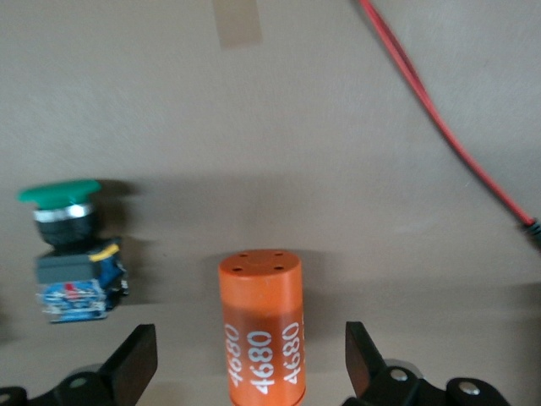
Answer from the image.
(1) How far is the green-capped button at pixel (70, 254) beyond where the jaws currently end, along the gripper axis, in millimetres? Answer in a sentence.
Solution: Along the tool axis, the green-capped button at pixel (70, 254) sits beyond the tool tip by 16 millimetres.
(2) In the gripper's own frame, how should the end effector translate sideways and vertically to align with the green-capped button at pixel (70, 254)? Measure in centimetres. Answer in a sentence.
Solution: It's 10.0 centimetres to the left and 3.5 centimetres up in the gripper's frame.
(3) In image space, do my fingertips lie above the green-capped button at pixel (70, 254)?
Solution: No.
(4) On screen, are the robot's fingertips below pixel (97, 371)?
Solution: No.
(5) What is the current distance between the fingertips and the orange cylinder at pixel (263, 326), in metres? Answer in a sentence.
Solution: The gap from the gripper tips to the orange cylinder at pixel (263, 326) is around 0.009 metres.
